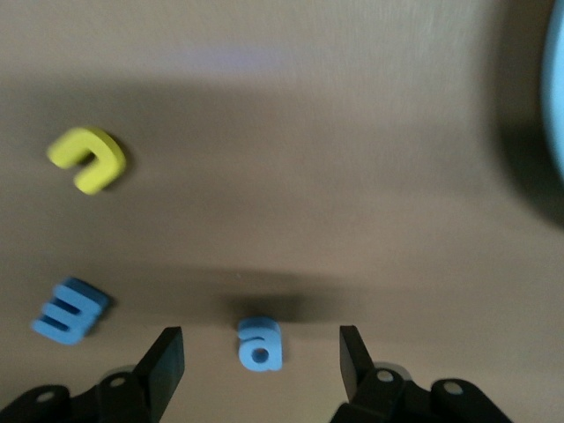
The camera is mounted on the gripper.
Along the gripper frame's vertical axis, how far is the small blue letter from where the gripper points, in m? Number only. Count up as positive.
-0.014
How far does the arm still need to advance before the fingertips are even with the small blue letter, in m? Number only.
0.020
